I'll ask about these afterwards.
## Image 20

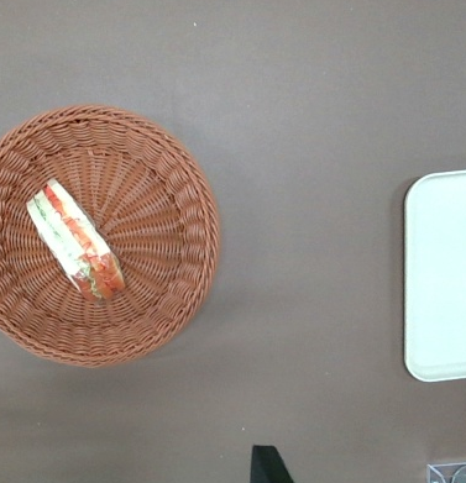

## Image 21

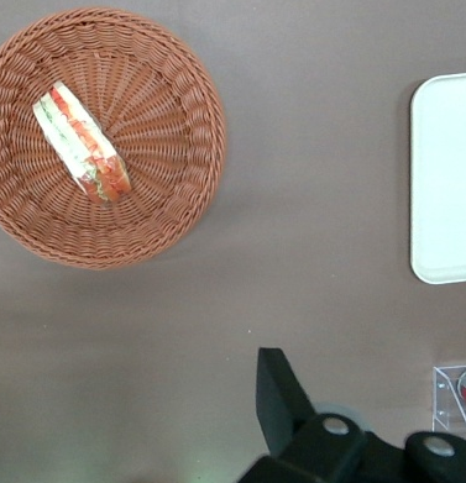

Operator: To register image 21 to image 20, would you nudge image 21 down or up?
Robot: down
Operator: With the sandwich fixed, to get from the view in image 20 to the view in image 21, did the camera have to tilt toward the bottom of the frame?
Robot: yes
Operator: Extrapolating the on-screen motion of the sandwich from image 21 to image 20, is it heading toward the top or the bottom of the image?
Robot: the bottom
